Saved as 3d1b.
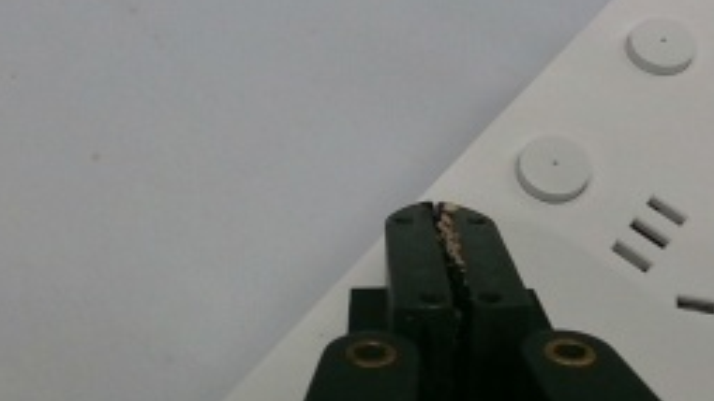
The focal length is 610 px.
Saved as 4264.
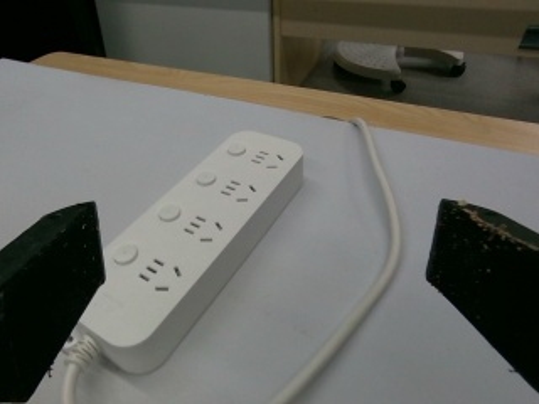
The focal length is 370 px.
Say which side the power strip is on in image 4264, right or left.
Left.
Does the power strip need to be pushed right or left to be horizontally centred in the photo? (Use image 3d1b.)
Left.
